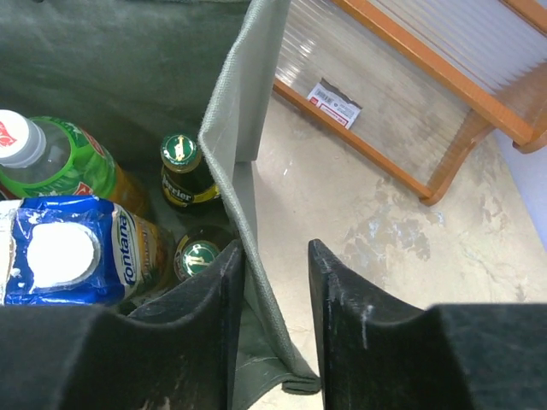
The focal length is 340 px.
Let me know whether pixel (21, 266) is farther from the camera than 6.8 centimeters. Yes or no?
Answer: Yes.
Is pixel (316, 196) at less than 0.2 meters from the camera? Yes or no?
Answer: No.
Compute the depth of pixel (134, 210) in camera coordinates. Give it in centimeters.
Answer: 34.1 centimeters.
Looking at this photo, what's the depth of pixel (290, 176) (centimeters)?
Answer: 44.2 centimeters.
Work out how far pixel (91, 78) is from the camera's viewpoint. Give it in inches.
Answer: 9.0 inches.
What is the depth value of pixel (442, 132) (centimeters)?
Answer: 48.8 centimeters.
